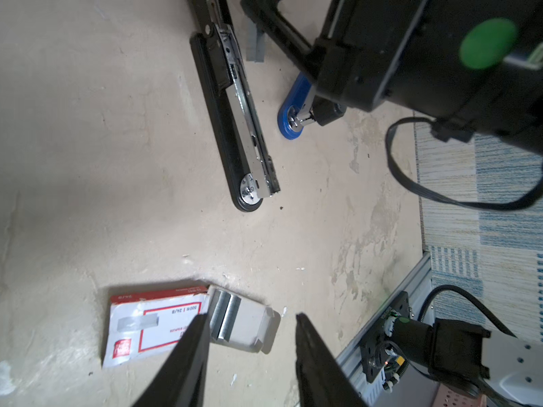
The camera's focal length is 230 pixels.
Operator: Estimate how far from the lens the stapler located at (237, 116) is. Report lengths in centimeters.
Robot: 19.3 centimetres
Operator: Estimate how far from the lens the staples located at (225, 317) is. Report lengths in centimeters.
Robot: 20.4 centimetres
Operator: Estimate how far from the lens the spot at pixel (405, 100) is. Report lengths in centimeters.
Robot: 11.7 centimetres
Operator: Estimate how far from the lens the spot at pixel (369, 317) is. Report lengths in centimeters.
Robot: 41.5 centimetres
Operator: Estimate how far from the lens the spot at pixel (176, 146) is. Report lengths in centimeters.
Robot: 17.9 centimetres
Operator: Estimate how far from the lens the spot at pixel (29, 380) is. Report lengths in centimeters.
Robot: 12.0 centimetres
Operator: How far away does the spot at pixel (331, 19) sit from the point where this was shot (centimeters)?
Robot: 10.8 centimetres
Operator: camera distance: the spot at pixel (345, 78) less than the spot at pixel (497, 224)? Reply YES or NO.
Robot: YES
